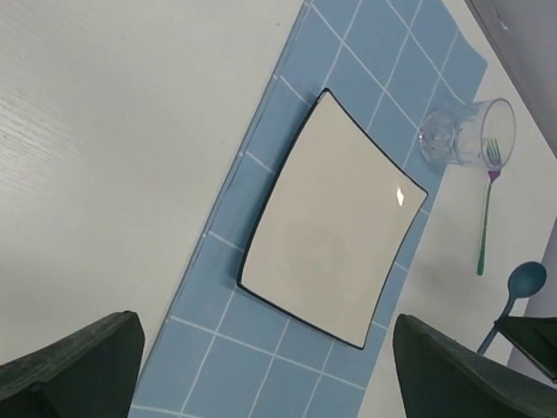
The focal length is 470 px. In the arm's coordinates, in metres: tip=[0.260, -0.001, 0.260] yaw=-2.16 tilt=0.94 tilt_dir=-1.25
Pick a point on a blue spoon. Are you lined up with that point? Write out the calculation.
Blue spoon: pixel (528, 278)
Going straight down, the gripper lands at: (54, 235)
Gap right in the image ≈ 0.433 m
Gap up in the image ≈ -0.064 m
Image right, in the arm's axes = (cos(yaw), sin(yaw)) = (cos(-2.16), sin(-2.16)) = (-0.556, -0.831)
Image up, in the arm's axes = (-sin(yaw), cos(yaw)) = (0.831, -0.556)
Move = gap right × image right + gap up × image up = 0.433 × (-0.556, -0.831) + (-0.064) × (0.831, -0.556) = (-0.294, -0.324) m
New position = tip + move = (0.260, -0.001) + (-0.294, -0.324) = (-0.034, -0.325) m
Distance to move = √((-0.294)² + (-0.324)²) = 0.438 m
Lined up (within 0.02 m)? 0.438 ≥ 0.02, so no
